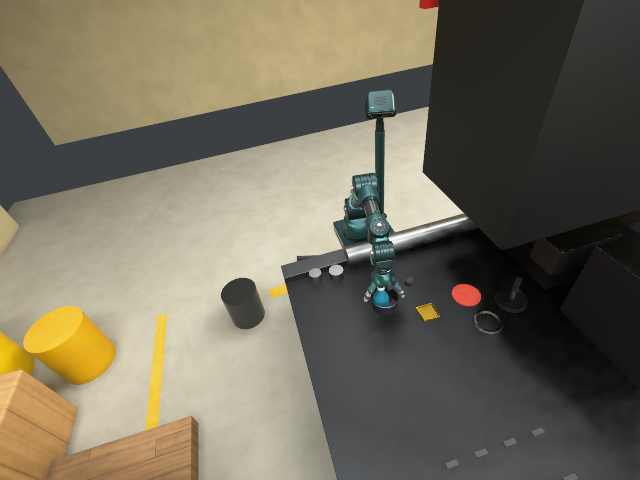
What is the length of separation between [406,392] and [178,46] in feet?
19.812

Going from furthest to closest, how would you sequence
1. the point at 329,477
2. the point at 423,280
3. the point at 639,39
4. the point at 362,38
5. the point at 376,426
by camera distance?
1. the point at 362,38
2. the point at 329,477
3. the point at 423,280
4. the point at 376,426
5. the point at 639,39

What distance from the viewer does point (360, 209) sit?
184.9 cm

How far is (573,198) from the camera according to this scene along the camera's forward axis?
1.034 metres

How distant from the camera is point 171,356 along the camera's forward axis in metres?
2.514

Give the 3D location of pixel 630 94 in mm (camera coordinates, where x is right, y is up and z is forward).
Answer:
(757, 355, 836)

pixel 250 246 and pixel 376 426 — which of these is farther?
pixel 250 246

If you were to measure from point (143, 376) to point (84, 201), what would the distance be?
9.627 feet

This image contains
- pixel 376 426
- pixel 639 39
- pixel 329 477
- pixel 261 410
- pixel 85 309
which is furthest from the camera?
pixel 85 309

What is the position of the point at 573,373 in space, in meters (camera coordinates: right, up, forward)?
(0.898, -0.473, 1.214)

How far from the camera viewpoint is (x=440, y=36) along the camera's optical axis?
1.120 m

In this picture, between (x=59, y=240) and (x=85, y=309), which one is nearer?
(x=85, y=309)

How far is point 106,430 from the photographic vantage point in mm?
2171

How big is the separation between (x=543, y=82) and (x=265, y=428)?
2.146m

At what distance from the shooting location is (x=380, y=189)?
198.9 cm

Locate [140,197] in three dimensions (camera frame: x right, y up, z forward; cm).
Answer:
(-221.3, 52.4, 422.5)

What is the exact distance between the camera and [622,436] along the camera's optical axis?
3.476 ft

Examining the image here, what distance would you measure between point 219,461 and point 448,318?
1554mm

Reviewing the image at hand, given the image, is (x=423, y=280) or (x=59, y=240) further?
(x=59, y=240)

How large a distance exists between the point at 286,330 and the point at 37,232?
3.359m

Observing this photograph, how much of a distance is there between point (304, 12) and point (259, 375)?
5.614 m

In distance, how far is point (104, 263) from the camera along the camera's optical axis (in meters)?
3.377

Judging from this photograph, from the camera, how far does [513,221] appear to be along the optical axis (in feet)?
3.370
